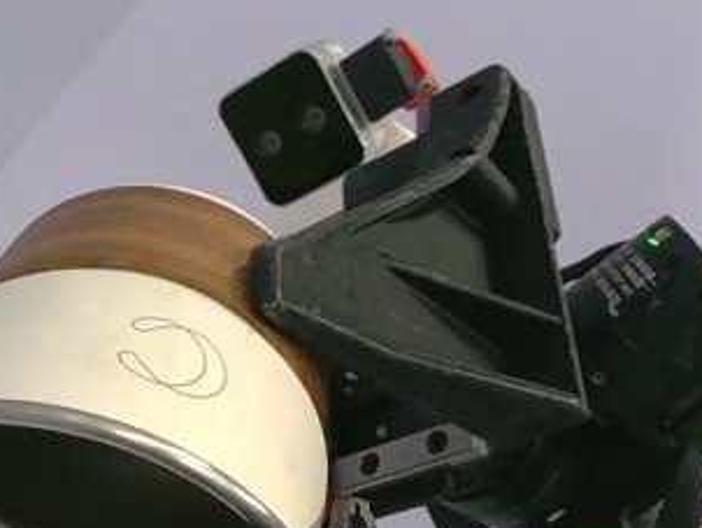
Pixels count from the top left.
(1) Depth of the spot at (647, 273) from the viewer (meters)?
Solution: 0.284 meters
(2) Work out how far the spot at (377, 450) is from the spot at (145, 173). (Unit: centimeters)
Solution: 67.5 centimeters
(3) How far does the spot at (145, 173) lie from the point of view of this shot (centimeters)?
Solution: 85.9 centimeters
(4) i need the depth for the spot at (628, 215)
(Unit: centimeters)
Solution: 74.0 centimeters
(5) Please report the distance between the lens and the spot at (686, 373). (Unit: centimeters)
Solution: 28.1 centimeters
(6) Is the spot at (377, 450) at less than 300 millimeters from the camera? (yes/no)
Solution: yes
